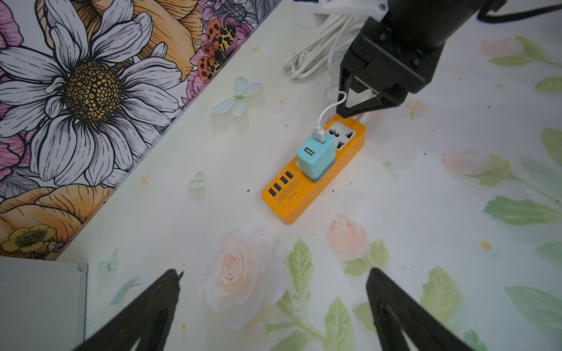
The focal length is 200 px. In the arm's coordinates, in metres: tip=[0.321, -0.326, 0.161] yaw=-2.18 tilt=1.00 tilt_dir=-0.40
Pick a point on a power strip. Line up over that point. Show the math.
Power strip: pixel (285, 203)
Going straight down, the gripper lands at: (319, 282)
Gap right in the picture ~ -0.030 m
Gap up in the picture ~ 0.084 m
Picture right, in the arm's axes = (cos(yaw), sin(yaw)) = (cos(-2.18), sin(-2.18)) = (-0.572, -0.820)
Picture up, in the arm's axes = (-sin(yaw), cos(yaw)) = (0.820, -0.572)
Move = gap right * picture right + gap up * picture up = -0.030 * (-0.572, -0.820) + 0.084 * (0.820, -0.572) = (0.086, -0.023) m
New position = tip + move = (0.321, -0.326) + (0.086, -0.023) = (0.407, -0.349) m
Length of the move = sqrt(0.086**2 + (-0.023)**2) = 0.089 m
Lined up to begin with (within 0.02 m)? 0.089 >= 0.02, so no
